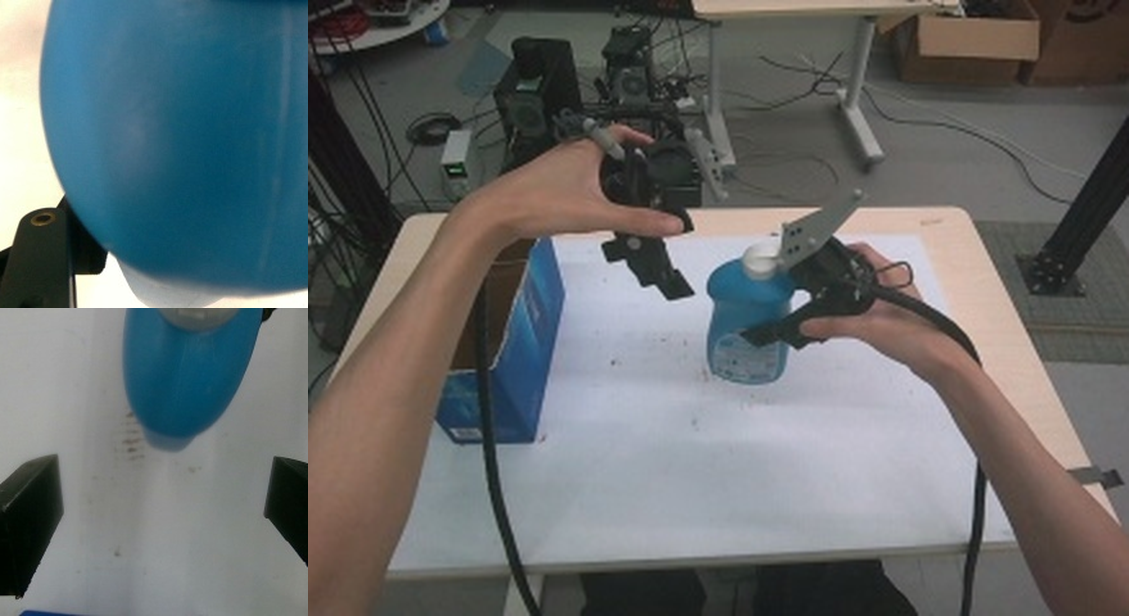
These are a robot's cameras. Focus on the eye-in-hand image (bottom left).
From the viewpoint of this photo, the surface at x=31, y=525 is eight centimetres away.
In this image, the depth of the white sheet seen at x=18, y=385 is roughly thirty-seven centimetres.
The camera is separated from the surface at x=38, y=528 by eight centimetres.
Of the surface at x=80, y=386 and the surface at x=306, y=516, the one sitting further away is the surface at x=80, y=386.
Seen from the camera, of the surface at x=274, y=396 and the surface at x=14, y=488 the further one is the surface at x=274, y=396.
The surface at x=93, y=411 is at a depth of thirty-six centimetres.
